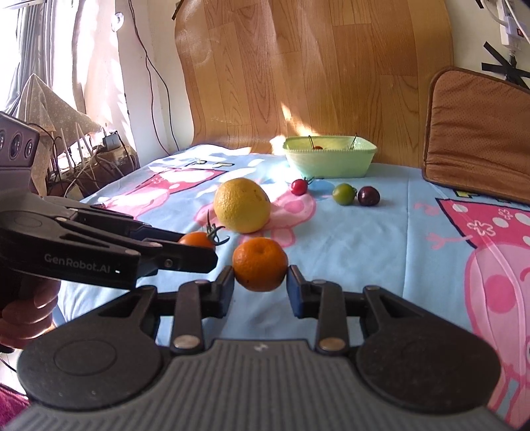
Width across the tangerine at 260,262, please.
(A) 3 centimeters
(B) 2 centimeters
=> A
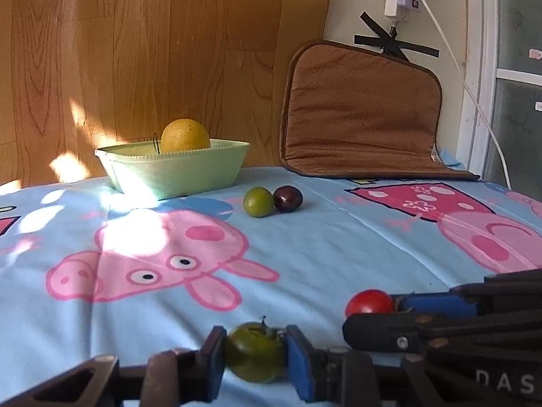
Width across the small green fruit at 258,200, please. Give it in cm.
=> 3 centimeters
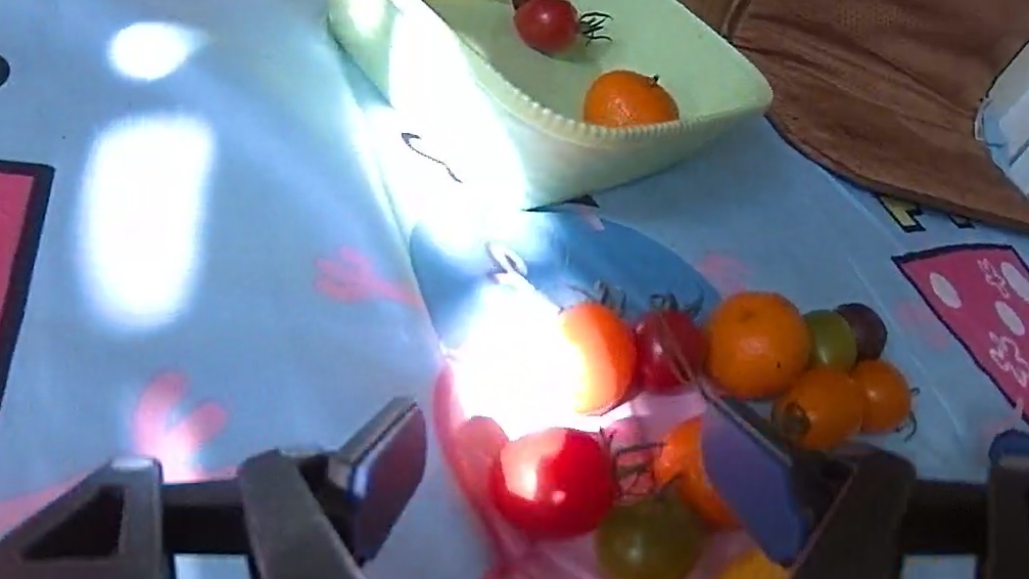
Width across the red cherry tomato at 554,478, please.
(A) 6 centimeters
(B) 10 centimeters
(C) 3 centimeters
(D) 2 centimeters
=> C
